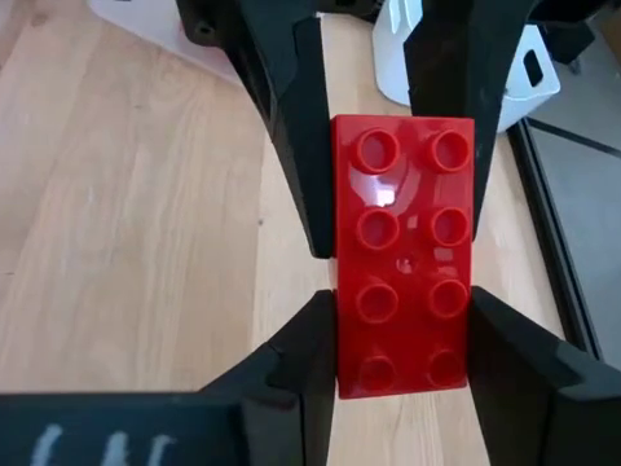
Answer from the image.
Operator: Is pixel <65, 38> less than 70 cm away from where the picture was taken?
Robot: Yes.
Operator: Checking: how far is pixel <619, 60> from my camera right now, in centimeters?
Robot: Around 278.4 cm.
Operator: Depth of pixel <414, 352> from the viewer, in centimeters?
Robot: Around 8.9 cm.
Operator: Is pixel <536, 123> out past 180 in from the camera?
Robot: No.
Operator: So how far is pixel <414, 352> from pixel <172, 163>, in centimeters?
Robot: Around 26.6 cm.
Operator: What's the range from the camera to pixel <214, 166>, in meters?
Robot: Around 0.324 m.
